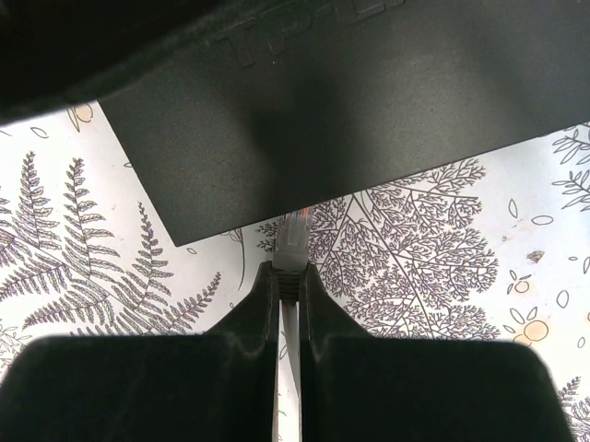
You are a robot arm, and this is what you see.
the spot at (8, 343)-the spot at (455, 194) closer to camera: The spot at (455, 194).
range to the spot at (288, 190): 4 in.
measured distance the spot at (291, 91) to the spot at (531, 283): 5 in.
the spot at (291, 91) distance to camera: 4 in.
depth at the spot at (531, 283): 6 in.
